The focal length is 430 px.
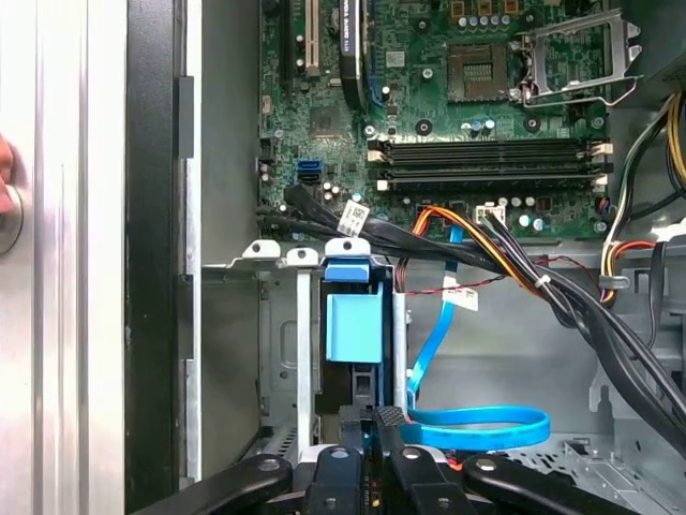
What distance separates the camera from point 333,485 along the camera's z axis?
0.097 m

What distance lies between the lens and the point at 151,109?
157mm

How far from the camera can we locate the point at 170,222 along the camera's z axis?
0.509 feet

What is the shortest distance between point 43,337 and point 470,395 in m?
0.345

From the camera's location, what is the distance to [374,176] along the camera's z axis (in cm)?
28.6

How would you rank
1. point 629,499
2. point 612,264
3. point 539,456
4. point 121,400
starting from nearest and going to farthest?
point 629,499 < point 612,264 < point 539,456 < point 121,400

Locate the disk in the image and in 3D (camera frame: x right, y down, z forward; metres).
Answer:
[353,328], at (0.005, 0.025, 0.164)

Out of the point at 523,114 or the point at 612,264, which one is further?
the point at 523,114

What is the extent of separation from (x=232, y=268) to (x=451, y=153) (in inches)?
7.18

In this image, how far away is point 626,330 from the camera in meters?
0.214

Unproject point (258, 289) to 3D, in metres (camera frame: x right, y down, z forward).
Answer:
(-0.062, 0.020, 0.324)

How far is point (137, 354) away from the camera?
15.4 cm

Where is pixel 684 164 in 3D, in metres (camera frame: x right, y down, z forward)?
(0.215, -0.061, 0.263)

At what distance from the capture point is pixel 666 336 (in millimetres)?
250

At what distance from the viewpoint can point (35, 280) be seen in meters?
0.351

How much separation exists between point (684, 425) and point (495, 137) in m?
0.200

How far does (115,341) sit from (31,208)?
0.134m

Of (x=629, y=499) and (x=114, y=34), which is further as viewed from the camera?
(x=114, y=34)
